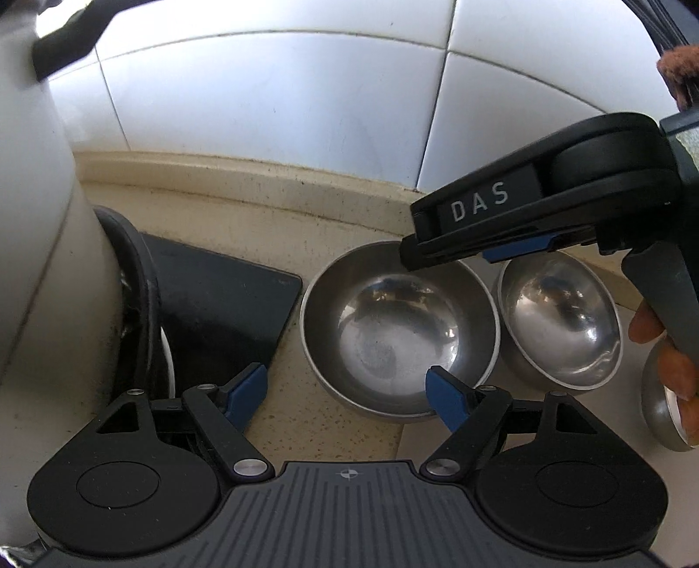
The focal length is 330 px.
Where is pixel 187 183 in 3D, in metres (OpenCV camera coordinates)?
(-0.194, -0.126, 0.336)

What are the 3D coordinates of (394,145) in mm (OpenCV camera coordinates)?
(38, -124, 257)

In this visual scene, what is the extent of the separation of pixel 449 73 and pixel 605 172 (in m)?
0.18

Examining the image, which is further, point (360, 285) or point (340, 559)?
point (360, 285)

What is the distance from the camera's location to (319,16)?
0.18 metres

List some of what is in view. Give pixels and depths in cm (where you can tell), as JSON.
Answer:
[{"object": "speckled cream bench", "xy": [262, 210], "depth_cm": 31.1}, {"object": "white appliance", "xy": [39, 227]}, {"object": "black slab", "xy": [219, 306], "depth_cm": 24.3}]

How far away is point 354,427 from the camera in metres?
0.20

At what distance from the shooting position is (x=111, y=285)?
0.13m

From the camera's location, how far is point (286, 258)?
27.7cm

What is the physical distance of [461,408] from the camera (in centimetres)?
9.5

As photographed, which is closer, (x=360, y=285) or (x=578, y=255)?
(x=360, y=285)

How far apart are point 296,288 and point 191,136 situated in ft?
0.74

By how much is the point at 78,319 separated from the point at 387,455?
0.19 meters

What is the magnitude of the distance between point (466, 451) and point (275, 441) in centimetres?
15.8

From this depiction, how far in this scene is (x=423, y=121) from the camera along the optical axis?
0.23 meters

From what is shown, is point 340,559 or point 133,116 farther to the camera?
point 133,116

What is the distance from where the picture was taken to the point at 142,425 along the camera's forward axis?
0.07 meters

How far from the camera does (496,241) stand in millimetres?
107
